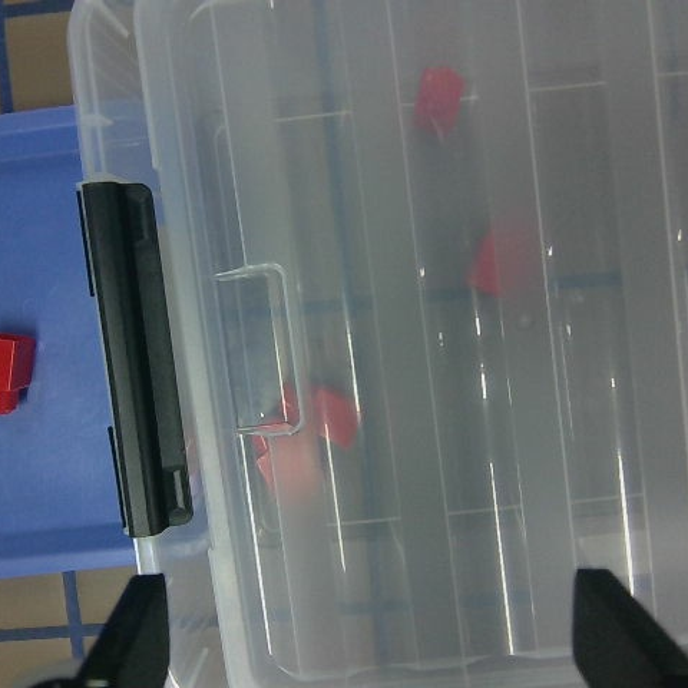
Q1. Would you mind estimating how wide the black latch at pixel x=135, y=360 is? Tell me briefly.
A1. 1.3 inches wide.

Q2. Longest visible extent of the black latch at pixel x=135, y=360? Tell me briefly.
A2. 6.8 inches end to end.

